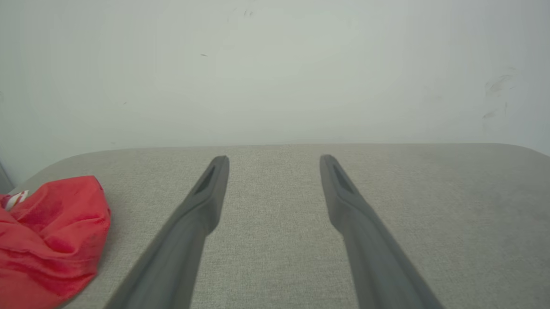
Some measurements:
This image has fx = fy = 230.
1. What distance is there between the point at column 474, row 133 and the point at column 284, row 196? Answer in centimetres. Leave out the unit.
75.5
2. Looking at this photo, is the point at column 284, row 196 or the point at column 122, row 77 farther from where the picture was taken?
point at column 122, row 77
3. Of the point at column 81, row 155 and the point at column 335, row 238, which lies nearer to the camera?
point at column 335, row 238
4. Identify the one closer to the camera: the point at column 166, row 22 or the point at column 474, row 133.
point at column 166, row 22
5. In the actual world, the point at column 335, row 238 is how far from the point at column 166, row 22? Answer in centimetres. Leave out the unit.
54.6
